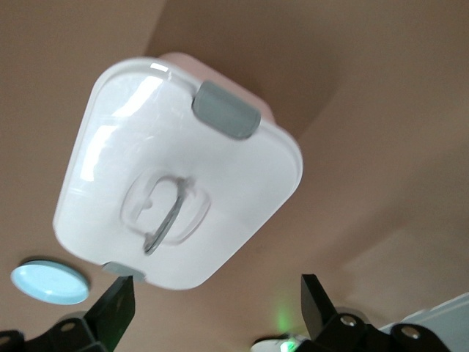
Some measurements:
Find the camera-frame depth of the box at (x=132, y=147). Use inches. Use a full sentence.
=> From where the picture was taken, the box at (x=132, y=147) is about 11.7 inches away.
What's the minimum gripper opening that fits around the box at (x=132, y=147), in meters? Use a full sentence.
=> The box at (x=132, y=147) has a width of 0.237 meters.
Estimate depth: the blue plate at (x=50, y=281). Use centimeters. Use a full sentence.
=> The camera sees the blue plate at (x=50, y=281) at a depth of 74.3 centimeters.
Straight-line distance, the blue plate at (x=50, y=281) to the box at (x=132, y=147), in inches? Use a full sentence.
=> The direct distance between the blue plate at (x=50, y=281) and the box at (x=132, y=147) works out to 26.1 inches.
